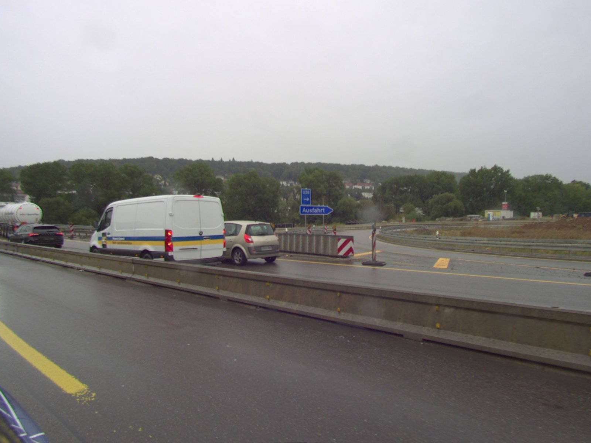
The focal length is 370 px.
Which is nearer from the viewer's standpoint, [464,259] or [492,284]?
[492,284]

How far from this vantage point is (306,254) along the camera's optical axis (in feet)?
57.3

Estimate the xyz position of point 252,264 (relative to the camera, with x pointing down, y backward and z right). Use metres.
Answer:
(1.46, -12.78, -1.51)

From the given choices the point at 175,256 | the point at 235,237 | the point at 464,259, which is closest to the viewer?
the point at 175,256

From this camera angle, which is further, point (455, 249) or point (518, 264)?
point (455, 249)

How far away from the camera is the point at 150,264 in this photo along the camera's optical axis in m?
9.26

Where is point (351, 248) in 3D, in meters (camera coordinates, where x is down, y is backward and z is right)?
(1.09, -15.07, 2.28)

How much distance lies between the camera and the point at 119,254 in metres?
11.5

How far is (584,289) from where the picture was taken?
8.09 m

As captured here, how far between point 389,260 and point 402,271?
4.07 m

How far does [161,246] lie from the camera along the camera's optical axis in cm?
984

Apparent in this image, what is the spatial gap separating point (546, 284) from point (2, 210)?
46289 mm

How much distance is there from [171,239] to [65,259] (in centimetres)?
656

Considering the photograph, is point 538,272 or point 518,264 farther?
point 518,264

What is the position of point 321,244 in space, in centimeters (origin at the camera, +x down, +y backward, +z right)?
(97, -1604, 115)

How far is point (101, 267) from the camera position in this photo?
11385 millimetres

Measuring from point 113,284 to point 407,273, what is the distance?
8.60 metres

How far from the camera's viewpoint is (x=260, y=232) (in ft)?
42.0

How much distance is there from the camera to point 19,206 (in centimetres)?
3392

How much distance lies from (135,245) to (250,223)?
4.00m

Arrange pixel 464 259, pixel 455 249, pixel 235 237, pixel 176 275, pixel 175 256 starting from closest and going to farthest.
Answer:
pixel 176 275 → pixel 175 256 → pixel 235 237 → pixel 464 259 → pixel 455 249

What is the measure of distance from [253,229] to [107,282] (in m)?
4.78

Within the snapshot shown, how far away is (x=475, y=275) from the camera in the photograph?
34.0ft
